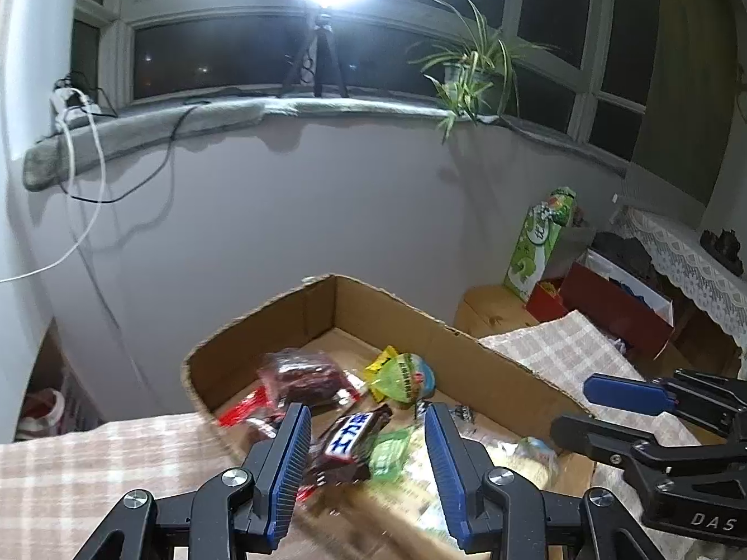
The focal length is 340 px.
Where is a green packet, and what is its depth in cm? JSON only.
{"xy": [388, 458], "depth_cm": 18.3}
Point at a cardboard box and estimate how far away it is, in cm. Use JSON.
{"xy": [347, 318], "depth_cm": 31.7}
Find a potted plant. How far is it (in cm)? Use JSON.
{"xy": [478, 84], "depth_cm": 45.6}
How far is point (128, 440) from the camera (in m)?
0.208
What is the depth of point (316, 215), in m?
0.584
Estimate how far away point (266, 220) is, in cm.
55.2
